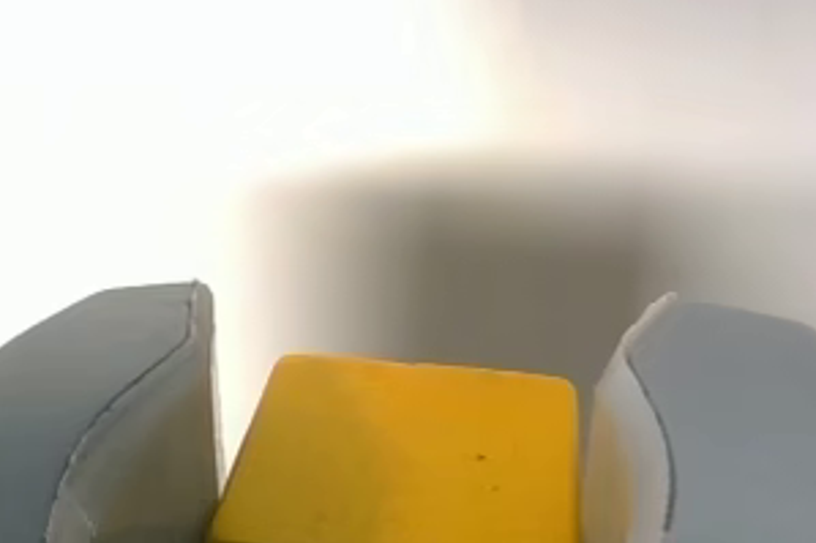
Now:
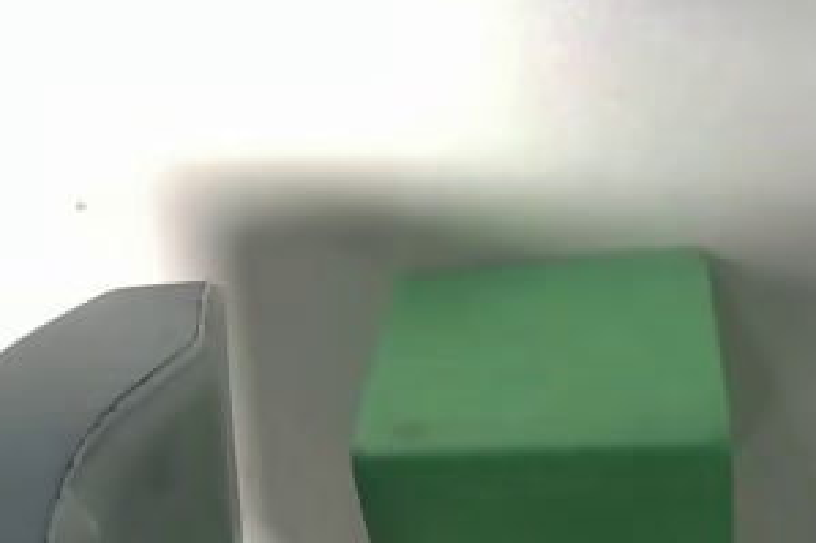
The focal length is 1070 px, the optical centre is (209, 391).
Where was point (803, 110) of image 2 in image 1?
out of view
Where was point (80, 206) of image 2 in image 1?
out of view
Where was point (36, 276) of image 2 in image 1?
out of view
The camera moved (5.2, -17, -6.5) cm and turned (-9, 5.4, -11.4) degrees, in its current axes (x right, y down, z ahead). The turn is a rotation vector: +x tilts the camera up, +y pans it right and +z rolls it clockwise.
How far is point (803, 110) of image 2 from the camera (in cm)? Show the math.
In image 1: out of view, so can't triangulate
Depth by eye: about 12.3 cm
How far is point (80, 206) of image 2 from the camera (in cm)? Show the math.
In image 1: out of view, so can't triangulate
Depth by eye: about 16.0 cm
